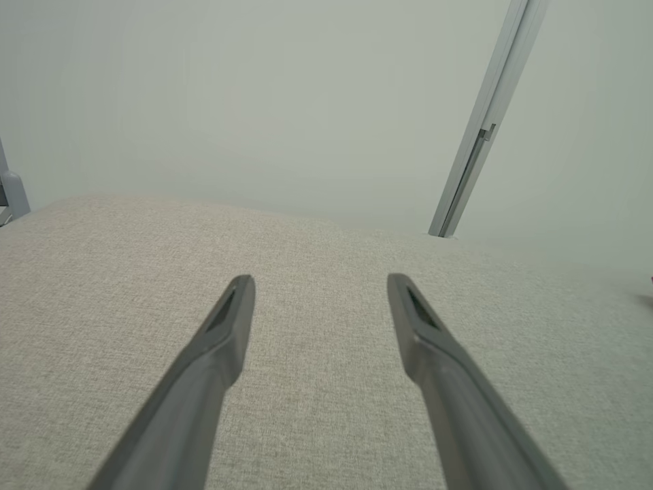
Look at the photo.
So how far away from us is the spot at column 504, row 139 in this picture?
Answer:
0.718 metres
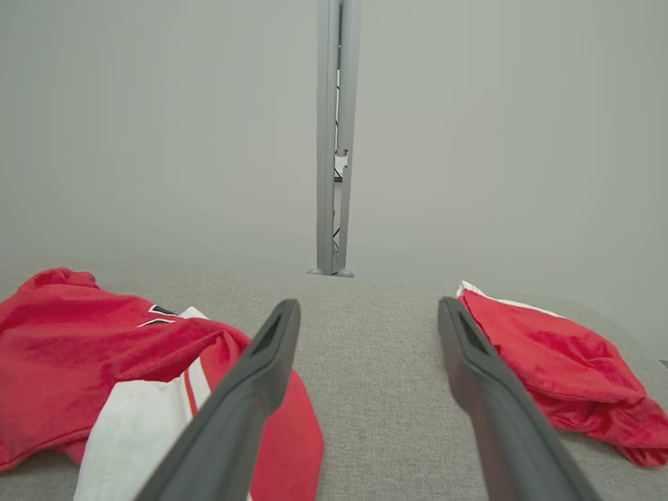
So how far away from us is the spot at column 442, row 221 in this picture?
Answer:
0.740 metres
